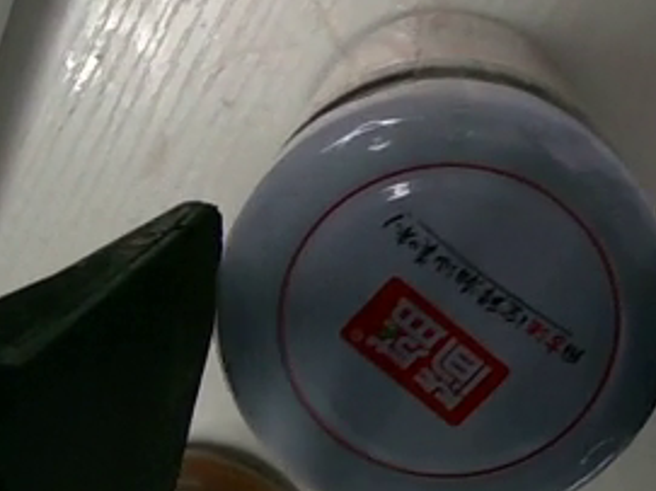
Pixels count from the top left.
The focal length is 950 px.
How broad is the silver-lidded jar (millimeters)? 60
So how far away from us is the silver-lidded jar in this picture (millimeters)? 122
